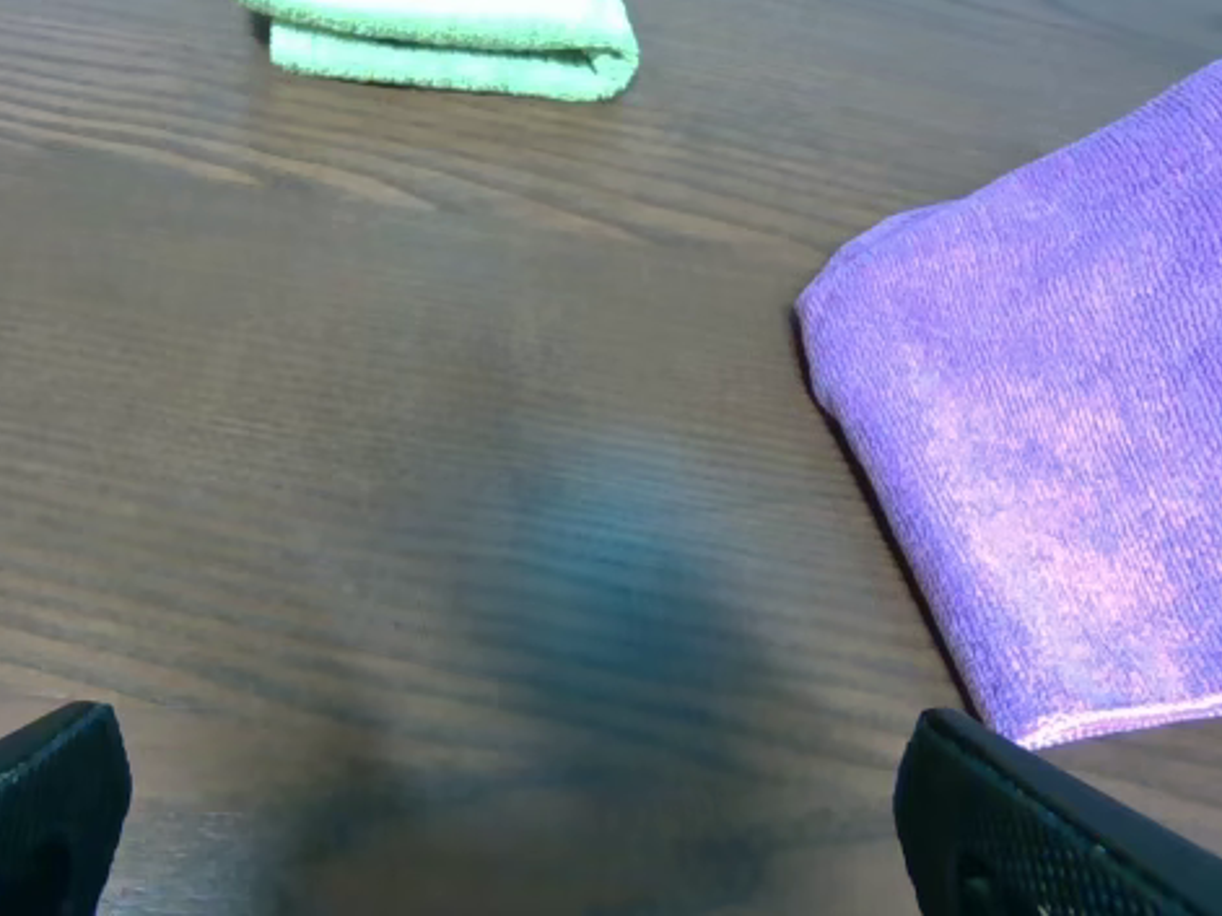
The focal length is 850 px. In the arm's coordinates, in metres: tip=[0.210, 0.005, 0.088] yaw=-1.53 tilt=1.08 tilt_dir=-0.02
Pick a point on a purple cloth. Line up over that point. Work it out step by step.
Purple cloth: pixel (1065, 330)
Spot straight below the gripper: (442, 883)
Gap right in the image ≈ 0.174 m
Gap up in the image ≈ 0.146 m
Image right, in the arm's axes = (cos(yaw), sin(yaw)) = (cos(-1.53), sin(-1.53)) = (0.041, -0.999)
Image up, in the arm's axes = (-sin(yaw), cos(yaw)) = (0.999, 0.041)
Move = gap right * image right + gap up * image up = 0.174 * (0.041, -0.999) + 0.146 * (0.999, 0.041) = (0.153, -0.168) m
New position = tip + move = (0.210, 0.005) + (0.153, -0.168) = (0.363, -0.163) m
Distance to move = sqrt(0.153^2 + (-0.168)^2) = 0.227 m
Lined up before moving (within 0.02 m)? 0.227 >= 0.02, so no
